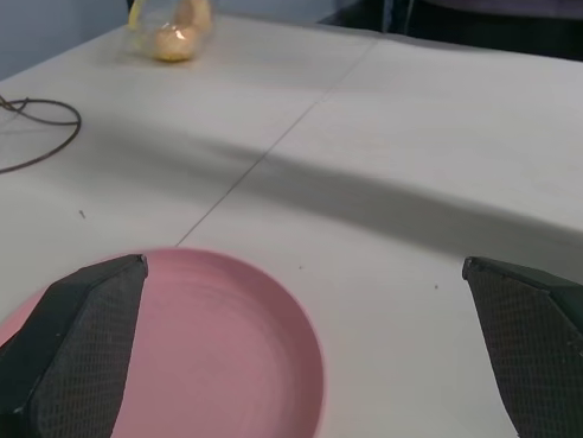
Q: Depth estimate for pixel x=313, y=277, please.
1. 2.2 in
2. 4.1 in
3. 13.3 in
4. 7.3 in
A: 3. 13.3 in
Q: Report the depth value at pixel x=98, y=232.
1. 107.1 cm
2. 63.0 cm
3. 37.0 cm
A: 3. 37.0 cm
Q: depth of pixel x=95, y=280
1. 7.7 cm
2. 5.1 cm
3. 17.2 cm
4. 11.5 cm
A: 1. 7.7 cm
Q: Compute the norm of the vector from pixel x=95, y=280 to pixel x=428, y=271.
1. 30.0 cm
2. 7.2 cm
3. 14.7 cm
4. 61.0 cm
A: 1. 30.0 cm
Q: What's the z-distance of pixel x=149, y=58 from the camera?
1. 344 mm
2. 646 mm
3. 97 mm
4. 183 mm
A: 2. 646 mm
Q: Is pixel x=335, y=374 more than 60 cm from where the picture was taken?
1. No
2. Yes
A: 1. No
